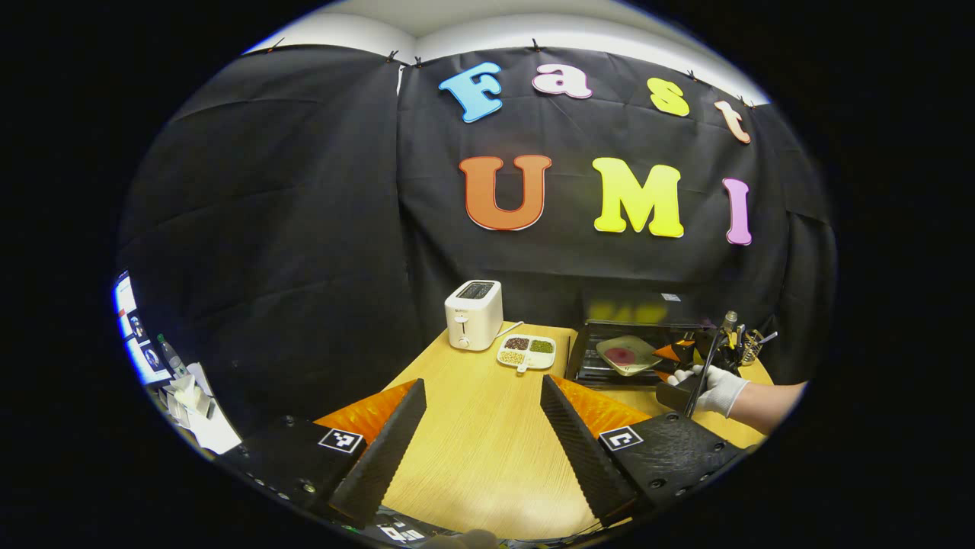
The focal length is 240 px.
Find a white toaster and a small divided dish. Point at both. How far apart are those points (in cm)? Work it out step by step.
White toaster: pixel (472, 306), depth ~ 59.6 cm
Small divided dish: pixel (526, 351), depth ~ 60.7 cm
Difference across the image ~ 19.9 cm
Depth difference = 60.7 - 59.6 = 1.1 cm
Total distance = sqrt(difference across the image**2 + depth difference**2) = sqrt(19.9**2 + 1.1**2) = 19.9 cm
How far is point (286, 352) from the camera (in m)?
0.507
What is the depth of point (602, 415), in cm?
8.8
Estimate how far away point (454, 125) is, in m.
0.740
